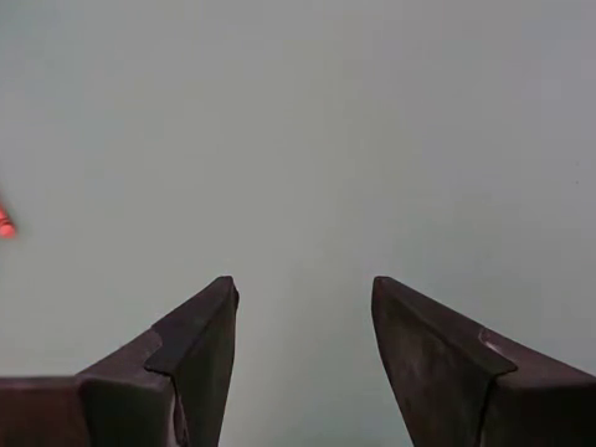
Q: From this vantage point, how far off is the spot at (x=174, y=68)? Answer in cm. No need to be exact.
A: 28 centimetres, roughly.
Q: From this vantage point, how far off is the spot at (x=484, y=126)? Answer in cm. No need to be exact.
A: 25 centimetres, roughly.
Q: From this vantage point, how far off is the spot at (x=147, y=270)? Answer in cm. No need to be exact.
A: 25 centimetres, roughly.
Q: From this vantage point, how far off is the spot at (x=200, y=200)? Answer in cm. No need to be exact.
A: 25 centimetres, roughly.
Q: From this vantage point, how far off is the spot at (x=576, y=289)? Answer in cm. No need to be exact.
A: 22 centimetres, roughly.
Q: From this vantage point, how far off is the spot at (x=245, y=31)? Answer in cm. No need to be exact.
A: 28 centimetres, roughly.
